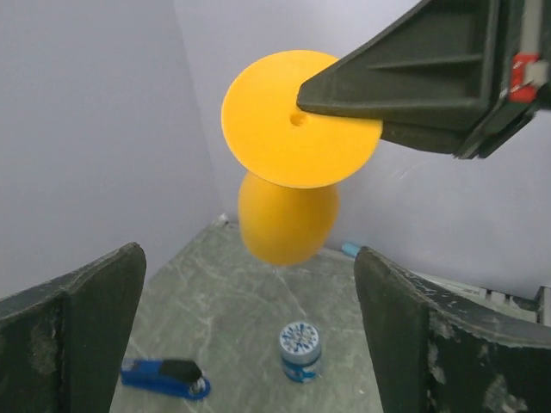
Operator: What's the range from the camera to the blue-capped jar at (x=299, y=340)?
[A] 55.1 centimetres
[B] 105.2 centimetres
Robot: [A] 55.1 centimetres
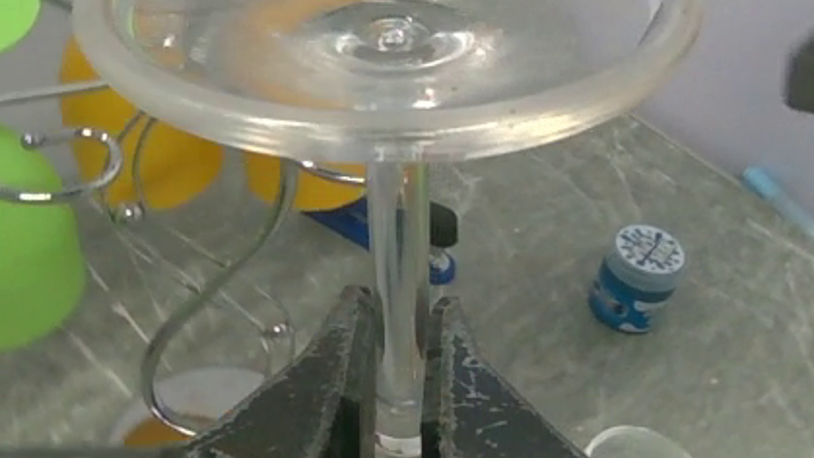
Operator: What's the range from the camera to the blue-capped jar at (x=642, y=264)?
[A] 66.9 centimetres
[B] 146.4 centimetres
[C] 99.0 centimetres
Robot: [A] 66.9 centimetres
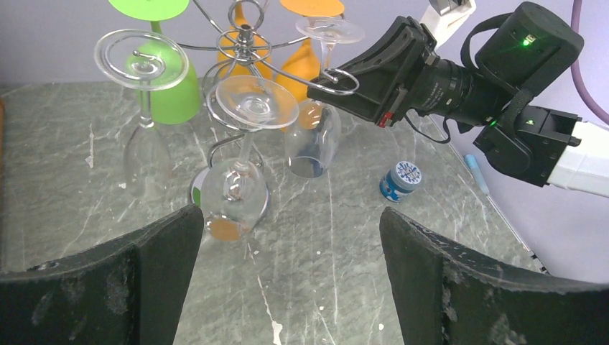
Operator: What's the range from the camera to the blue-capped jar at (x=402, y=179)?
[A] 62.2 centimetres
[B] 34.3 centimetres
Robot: [A] 62.2 centimetres
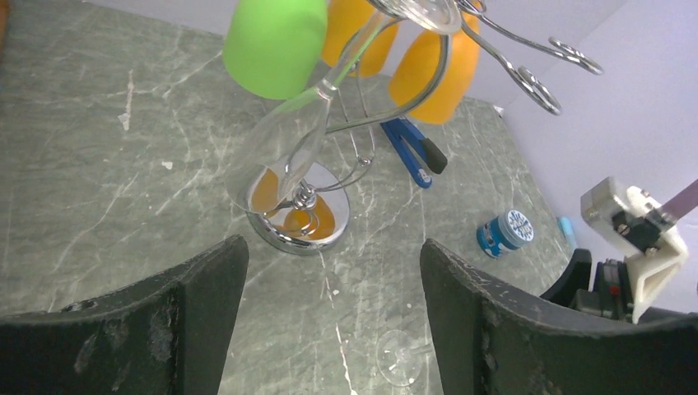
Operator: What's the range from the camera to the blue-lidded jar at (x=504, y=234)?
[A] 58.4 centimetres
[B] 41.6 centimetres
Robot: [A] 58.4 centimetres
